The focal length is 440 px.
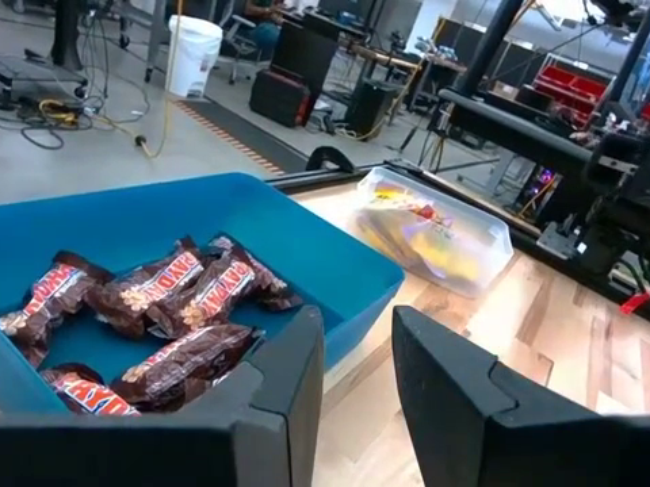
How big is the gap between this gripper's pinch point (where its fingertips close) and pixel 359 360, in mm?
244

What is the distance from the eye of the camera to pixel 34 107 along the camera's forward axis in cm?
262.0

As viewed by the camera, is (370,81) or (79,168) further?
(370,81)

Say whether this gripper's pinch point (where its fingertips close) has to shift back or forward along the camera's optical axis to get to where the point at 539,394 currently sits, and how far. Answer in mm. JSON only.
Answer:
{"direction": "back", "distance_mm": 46}

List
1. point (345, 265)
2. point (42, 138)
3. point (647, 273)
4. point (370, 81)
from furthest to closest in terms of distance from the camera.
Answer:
point (370, 81), point (42, 138), point (647, 273), point (345, 265)

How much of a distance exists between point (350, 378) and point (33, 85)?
10.433 ft

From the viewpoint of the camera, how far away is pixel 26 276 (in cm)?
27.7

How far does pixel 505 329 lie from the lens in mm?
461

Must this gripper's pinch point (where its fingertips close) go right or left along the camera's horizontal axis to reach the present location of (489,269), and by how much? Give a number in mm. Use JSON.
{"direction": "right", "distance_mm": 171}

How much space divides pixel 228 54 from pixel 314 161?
472.1cm

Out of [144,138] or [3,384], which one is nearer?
[3,384]

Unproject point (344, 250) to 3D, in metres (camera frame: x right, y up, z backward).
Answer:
(0.016, -0.006, -0.369)

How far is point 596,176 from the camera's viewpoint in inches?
20.51

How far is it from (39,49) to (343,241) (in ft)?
12.711

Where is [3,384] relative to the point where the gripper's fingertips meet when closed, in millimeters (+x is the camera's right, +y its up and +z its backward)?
(-156, -45, -86)

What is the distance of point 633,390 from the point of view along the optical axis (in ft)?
1.451

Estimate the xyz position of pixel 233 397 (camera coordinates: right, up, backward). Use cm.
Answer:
(-1.3, -2.2, -6.2)

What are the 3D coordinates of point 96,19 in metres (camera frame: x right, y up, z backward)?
(-2.264, 2.221, -4.297)

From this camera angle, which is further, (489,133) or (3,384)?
(489,133)

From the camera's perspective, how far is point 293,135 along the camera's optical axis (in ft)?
13.534

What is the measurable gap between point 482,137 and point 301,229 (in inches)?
32.18

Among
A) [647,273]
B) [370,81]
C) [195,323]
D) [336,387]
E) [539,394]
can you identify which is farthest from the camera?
[370,81]

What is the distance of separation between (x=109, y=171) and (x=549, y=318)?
2.352 m

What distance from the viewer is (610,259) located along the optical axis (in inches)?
25.34

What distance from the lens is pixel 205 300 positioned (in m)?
0.297

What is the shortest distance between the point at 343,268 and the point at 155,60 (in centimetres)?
430.5

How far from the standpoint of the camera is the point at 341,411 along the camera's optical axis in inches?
11.46
